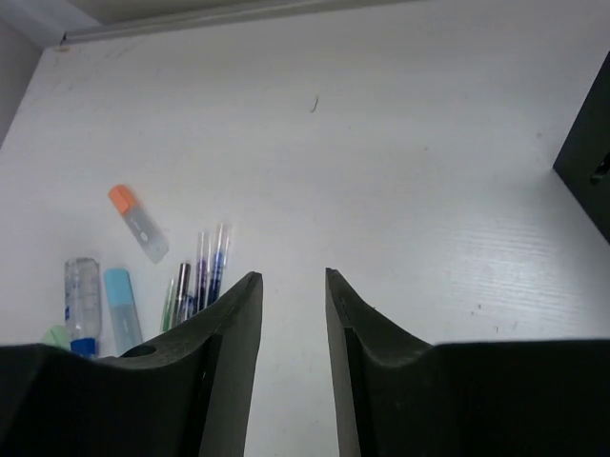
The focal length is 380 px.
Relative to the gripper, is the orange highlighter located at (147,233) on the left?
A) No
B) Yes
B
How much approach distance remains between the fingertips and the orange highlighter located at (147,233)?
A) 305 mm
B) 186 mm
B
